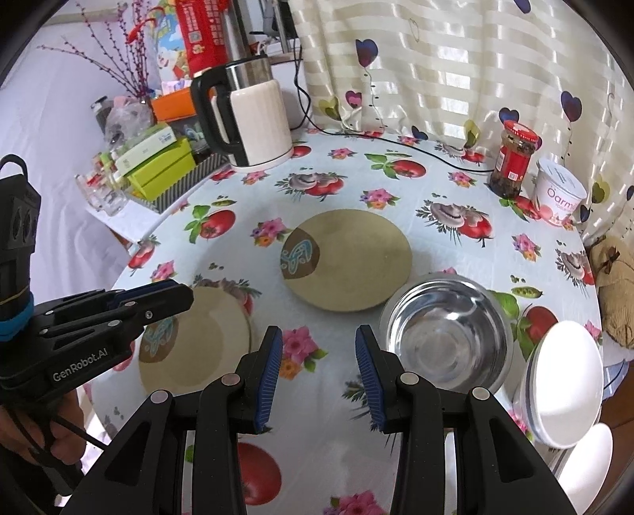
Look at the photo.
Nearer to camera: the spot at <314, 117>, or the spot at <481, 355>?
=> spot at <481, 355>
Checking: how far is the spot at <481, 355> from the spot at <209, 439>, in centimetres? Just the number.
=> 22.7
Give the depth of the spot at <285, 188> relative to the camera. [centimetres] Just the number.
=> 40.1
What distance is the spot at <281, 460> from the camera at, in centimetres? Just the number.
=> 16.5
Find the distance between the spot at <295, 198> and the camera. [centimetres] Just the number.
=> 37.7
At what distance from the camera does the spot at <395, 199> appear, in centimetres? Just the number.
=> 34.6
